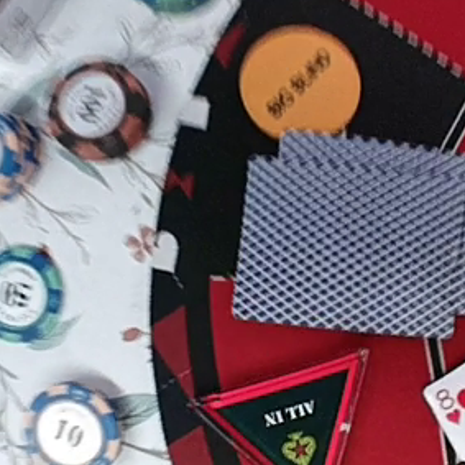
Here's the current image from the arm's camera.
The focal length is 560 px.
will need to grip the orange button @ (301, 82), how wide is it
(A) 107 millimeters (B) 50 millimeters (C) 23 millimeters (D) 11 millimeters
(B)
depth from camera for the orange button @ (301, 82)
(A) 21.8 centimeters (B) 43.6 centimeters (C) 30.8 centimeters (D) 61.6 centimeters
(A)
